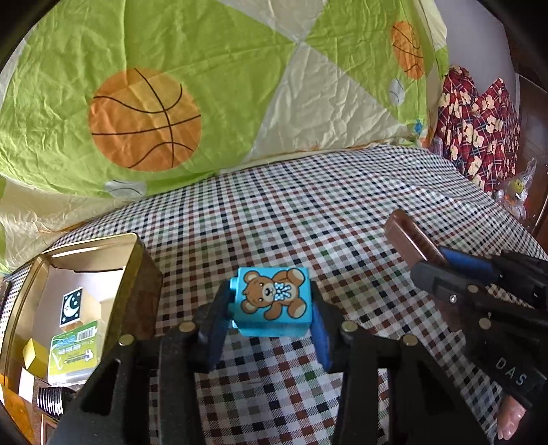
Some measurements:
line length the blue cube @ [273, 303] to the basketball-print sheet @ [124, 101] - 281 mm.
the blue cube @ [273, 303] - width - 38 mm.
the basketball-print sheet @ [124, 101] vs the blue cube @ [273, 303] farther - The basketball-print sheet.
